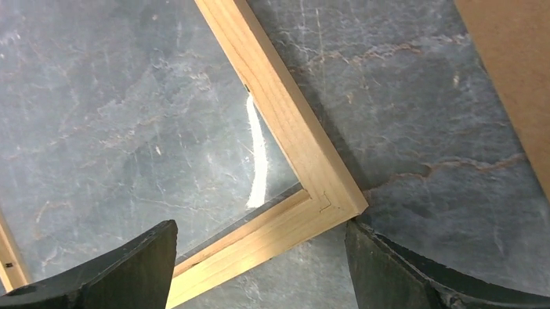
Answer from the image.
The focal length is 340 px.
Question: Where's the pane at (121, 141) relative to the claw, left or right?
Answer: left

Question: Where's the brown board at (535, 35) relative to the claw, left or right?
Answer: right

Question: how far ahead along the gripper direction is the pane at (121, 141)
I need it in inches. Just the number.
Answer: 3.2

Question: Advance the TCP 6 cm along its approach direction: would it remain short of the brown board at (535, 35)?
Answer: No

